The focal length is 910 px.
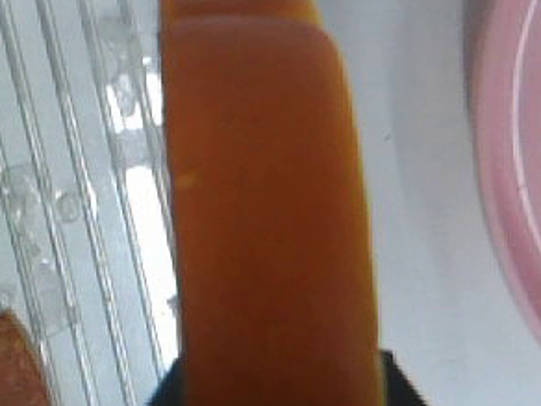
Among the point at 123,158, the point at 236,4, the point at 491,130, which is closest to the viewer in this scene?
the point at 236,4

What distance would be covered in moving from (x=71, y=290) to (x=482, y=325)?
12.2 centimetres

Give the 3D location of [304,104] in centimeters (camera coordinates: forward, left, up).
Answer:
(8.1, -0.3, 0.9)

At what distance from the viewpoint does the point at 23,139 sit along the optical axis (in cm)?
26.0

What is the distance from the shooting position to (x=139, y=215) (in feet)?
0.869

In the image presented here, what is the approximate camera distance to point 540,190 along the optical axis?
0.820 ft

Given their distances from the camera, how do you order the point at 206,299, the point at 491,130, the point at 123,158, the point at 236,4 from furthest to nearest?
the point at 123,158 > the point at 491,130 > the point at 236,4 > the point at 206,299

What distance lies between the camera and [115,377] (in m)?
0.275

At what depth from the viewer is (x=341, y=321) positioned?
0.079 m

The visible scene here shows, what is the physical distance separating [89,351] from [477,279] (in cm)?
11.7

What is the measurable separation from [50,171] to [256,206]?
0.194 m

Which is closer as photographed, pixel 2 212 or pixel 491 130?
pixel 491 130

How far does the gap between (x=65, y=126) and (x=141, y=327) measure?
0.207 ft

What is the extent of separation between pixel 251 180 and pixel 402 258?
0.196 meters

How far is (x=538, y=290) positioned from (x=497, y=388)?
41mm

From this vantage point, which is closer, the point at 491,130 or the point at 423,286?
the point at 491,130

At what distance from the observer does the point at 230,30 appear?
0.086 m

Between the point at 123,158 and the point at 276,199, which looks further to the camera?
the point at 123,158

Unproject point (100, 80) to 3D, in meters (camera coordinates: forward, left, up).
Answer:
(0.256, 0.048, 0.034)

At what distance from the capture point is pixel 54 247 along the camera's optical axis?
267mm

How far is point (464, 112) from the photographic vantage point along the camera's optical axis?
259 mm

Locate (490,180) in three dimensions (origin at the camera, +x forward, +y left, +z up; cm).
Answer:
(23.9, -5.8, 0.6)

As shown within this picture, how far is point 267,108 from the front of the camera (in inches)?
3.17
